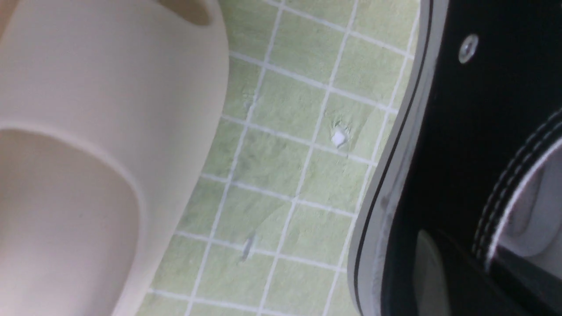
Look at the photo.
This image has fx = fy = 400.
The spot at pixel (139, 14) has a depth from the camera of 20.4 cm.
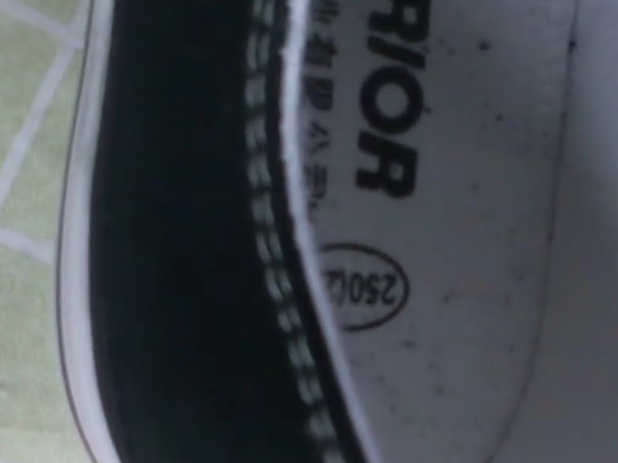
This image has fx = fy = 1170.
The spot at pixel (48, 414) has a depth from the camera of 23.2 cm.
